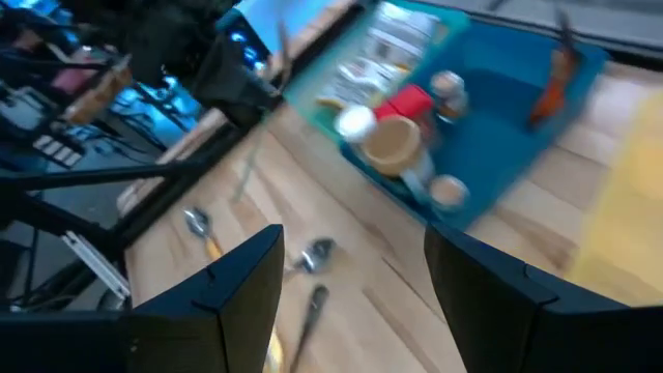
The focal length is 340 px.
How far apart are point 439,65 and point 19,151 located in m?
1.862

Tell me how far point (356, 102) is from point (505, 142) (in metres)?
0.212

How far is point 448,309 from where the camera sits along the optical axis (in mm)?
100

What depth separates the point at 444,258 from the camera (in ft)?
0.334

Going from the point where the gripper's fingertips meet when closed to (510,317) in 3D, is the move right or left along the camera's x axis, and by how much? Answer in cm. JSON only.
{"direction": "right", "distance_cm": 2.8}

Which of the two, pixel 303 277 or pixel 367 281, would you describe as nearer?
pixel 367 281

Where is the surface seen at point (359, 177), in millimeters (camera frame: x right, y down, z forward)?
(43, -10, 487)

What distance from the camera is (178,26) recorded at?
0.922 feet

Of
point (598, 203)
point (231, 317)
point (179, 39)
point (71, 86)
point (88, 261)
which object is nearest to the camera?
point (231, 317)

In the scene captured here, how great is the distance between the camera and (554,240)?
32.8cm

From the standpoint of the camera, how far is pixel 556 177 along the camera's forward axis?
0.359 metres

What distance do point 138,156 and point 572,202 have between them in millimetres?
1884

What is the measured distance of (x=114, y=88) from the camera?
141.6 cm

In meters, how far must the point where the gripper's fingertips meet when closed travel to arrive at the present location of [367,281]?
0.305

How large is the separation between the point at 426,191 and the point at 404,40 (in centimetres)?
26.9

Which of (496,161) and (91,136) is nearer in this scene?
(496,161)

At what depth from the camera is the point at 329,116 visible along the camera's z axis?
0.578 meters

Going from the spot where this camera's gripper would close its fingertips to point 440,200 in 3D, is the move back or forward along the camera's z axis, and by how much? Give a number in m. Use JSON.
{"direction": "forward", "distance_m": 0.235}

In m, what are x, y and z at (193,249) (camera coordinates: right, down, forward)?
(-0.233, 0.110, 0.573)

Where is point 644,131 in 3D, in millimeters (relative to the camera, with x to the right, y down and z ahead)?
(322, -54, 341)

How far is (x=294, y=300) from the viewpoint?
428 millimetres

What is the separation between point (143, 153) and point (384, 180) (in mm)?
1799

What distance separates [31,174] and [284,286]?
0.441m

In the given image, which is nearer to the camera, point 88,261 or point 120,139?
point 88,261

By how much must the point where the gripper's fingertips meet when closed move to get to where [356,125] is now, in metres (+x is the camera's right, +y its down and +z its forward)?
(0.020, -0.085, 0.273)

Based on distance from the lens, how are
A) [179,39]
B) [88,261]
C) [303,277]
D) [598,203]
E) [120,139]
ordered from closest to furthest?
[179,39] → [598,203] → [303,277] → [88,261] → [120,139]

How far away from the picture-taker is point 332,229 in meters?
0.461
